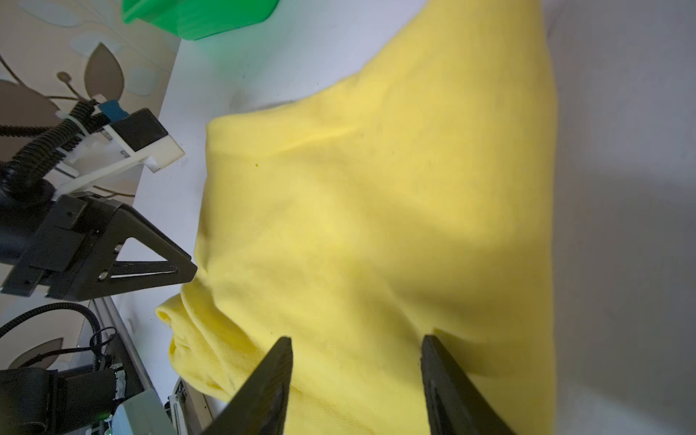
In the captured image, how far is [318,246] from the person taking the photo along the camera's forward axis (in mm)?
150

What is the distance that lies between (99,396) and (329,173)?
1.531 feet

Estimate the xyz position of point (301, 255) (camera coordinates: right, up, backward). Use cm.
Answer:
(-3.6, -2.7, -15.9)

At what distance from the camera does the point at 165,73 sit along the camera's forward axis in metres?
0.57

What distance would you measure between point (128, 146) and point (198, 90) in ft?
0.81

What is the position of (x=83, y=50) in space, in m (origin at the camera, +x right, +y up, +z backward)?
(-0.527, 0.292, -0.472)

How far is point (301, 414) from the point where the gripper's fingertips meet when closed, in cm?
10.6

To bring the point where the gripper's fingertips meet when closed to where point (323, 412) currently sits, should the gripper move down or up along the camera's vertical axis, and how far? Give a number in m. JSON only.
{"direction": "down", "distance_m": 0.070}

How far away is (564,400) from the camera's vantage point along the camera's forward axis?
11.5 centimetres

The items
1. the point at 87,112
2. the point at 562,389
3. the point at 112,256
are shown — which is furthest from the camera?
the point at 87,112

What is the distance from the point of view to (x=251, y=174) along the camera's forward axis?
8.80 inches

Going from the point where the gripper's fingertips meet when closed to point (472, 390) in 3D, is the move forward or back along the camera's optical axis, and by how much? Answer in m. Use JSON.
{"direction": "back", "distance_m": 0.028}

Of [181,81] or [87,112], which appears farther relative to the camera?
[181,81]

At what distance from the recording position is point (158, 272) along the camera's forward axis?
0.738 feet

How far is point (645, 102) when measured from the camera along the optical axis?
0.377 ft

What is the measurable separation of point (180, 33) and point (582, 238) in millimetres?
626

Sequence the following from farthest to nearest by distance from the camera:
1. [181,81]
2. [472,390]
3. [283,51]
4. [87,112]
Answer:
[181,81] > [283,51] > [87,112] > [472,390]

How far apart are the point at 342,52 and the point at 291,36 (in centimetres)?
10.3

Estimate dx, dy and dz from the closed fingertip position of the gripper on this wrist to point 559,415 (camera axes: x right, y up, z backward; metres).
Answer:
(0.097, -0.040, -0.020)

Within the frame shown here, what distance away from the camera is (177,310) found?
232 millimetres

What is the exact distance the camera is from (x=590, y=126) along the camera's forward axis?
12.3 centimetres

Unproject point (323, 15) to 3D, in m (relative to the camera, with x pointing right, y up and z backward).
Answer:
(-0.034, 0.196, -0.260)

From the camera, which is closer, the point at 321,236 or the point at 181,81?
the point at 321,236

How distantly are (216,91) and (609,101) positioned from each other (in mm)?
444

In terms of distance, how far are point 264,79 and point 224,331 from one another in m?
0.27

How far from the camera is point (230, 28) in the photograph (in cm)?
37.3

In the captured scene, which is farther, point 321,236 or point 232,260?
point 232,260
